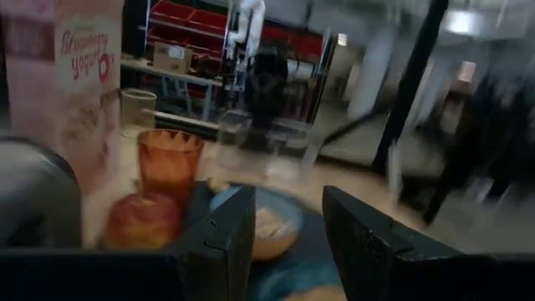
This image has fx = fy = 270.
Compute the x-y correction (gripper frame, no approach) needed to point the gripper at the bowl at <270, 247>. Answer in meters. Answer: The gripper should go 0.009 m left and 0.157 m down.
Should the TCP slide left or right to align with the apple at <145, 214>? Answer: Left, as far as I can tell.
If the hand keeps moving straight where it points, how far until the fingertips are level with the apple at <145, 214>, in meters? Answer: That'd be 0.130 m.
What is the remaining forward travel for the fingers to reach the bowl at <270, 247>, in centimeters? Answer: I'd say 16.5 cm.
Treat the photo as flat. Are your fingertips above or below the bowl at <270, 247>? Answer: In the photo, the fingertips are above the bowl at <270, 247>.
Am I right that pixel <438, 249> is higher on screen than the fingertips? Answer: No.
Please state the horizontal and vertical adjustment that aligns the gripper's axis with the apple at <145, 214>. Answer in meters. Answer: Move 0.131 m left and 0.091 m down.
